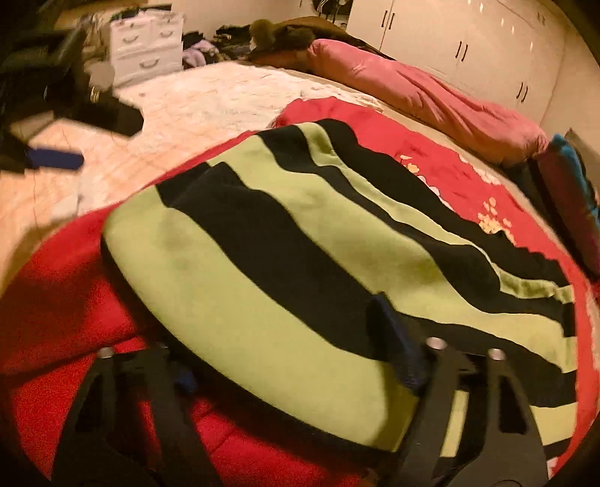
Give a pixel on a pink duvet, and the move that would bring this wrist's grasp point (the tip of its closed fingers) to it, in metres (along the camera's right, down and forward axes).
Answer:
[431,97], offset (0.404, -0.471, 0.397)

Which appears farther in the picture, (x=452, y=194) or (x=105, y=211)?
(x=452, y=194)

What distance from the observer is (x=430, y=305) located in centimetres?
12.0

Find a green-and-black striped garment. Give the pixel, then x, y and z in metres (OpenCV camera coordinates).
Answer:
[300,225], at (0.000, -0.007, 0.120)

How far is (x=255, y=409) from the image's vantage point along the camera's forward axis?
82 millimetres

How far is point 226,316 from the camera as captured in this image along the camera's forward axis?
0.274ft

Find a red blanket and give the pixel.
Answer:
(56, 300)

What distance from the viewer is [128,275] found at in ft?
0.283

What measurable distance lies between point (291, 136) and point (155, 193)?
0.113 metres

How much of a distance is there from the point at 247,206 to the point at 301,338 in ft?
0.226

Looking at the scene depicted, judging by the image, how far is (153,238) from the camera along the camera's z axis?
0.324 feet

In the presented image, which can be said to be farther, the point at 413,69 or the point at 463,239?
the point at 413,69

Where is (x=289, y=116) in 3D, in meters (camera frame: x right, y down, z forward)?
(-0.013, -0.152, 0.258)

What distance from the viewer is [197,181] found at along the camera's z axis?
0.126 m

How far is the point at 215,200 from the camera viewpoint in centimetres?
11.5

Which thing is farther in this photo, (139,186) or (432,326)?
(139,186)

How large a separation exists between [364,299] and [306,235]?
1.72 inches

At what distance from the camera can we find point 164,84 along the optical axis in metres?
0.419

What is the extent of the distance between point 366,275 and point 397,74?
77.5 cm

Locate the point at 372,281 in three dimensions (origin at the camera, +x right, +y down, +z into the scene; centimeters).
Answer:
(3.9, 2.3, 11.8)
